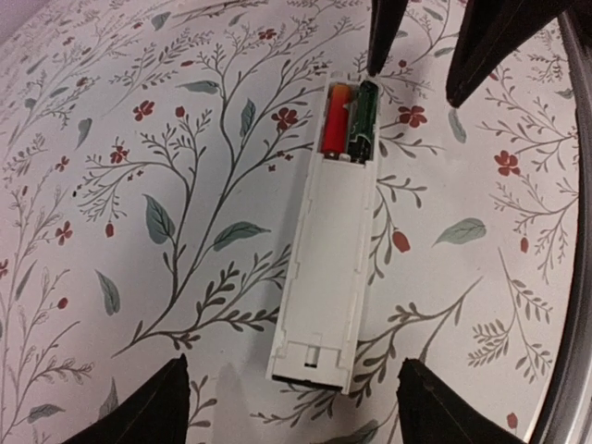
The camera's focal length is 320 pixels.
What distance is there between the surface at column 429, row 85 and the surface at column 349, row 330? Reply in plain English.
Taking depth into account, the surface at column 429, row 85 and the surface at column 349, row 330 are 15.9 centimetres apart.

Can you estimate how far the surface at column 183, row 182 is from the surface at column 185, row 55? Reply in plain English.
The 3D distance between the surface at column 185, row 55 and the surface at column 183, row 182 comes to 11.3 centimetres.

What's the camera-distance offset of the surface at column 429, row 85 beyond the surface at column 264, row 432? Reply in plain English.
Compared with the surface at column 264, row 432, the surface at column 429, row 85 is farther from the lens by 6.8 centimetres.

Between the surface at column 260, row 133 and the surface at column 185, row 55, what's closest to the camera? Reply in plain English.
Of the surface at column 260, row 133 and the surface at column 185, row 55, the lower depth value goes to the surface at column 260, row 133.

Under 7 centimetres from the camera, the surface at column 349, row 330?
nope

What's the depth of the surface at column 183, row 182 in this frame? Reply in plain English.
From the lens, the surface at column 183, row 182 is about 15.9 centimetres away.

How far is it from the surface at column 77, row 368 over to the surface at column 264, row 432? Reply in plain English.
A string stretched from the surface at column 77, row 368 to the surface at column 264, row 432 would measure 9.9 centimetres.

